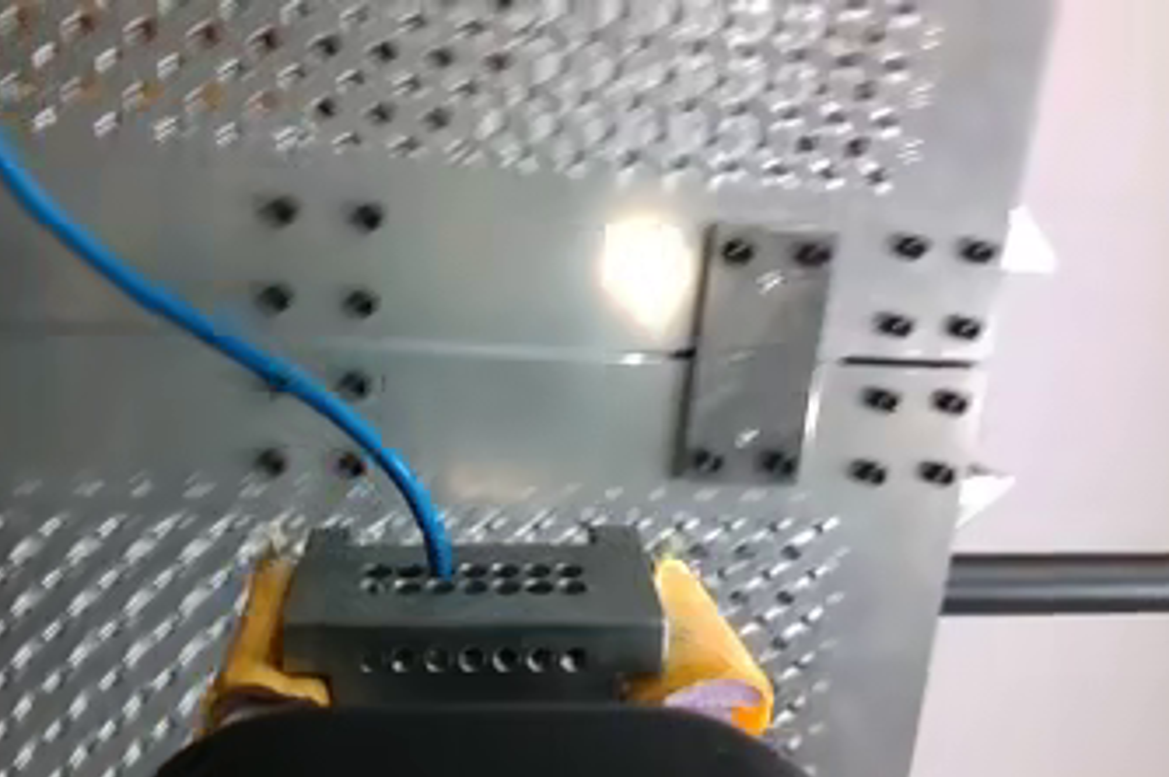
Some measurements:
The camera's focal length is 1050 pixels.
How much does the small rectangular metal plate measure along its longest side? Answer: Roughly 3.9 in
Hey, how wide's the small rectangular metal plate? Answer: Roughly 2.0 in
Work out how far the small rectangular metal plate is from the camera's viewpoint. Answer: Roughly 16.0 in
